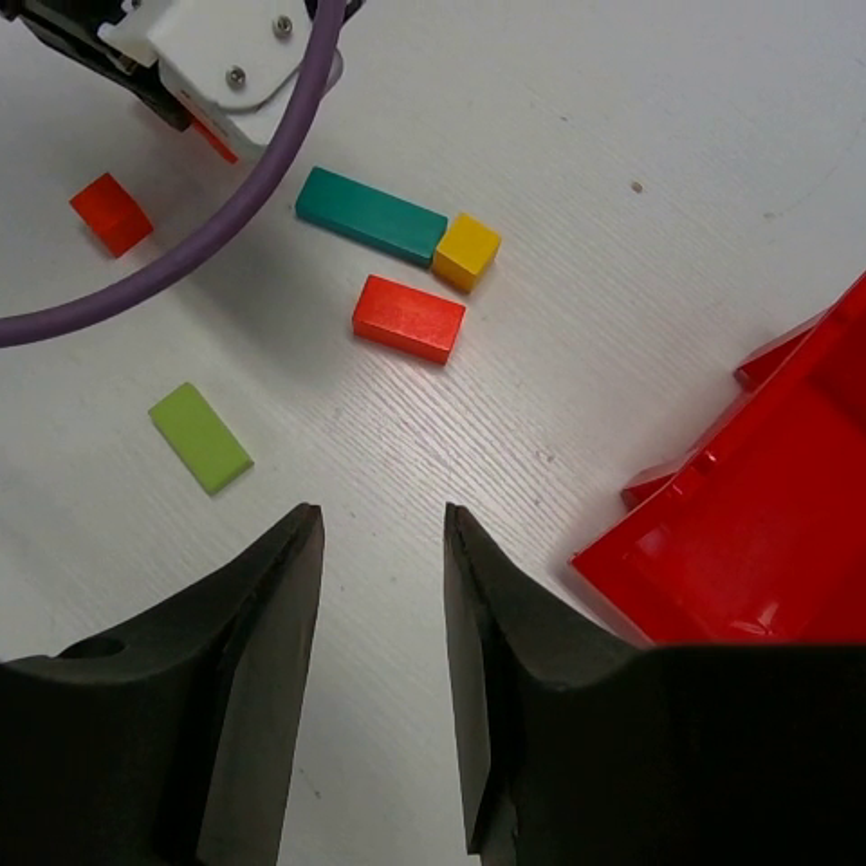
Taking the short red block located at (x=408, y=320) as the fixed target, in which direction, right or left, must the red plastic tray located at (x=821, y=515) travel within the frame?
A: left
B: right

A

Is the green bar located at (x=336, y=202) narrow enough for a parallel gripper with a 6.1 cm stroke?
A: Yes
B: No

A

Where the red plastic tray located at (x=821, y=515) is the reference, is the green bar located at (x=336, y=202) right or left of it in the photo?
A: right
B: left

B

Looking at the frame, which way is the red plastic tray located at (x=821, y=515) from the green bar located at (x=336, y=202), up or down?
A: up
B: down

B

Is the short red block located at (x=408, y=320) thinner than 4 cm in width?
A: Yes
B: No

A

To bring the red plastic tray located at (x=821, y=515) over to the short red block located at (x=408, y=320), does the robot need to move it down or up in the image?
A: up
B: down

A

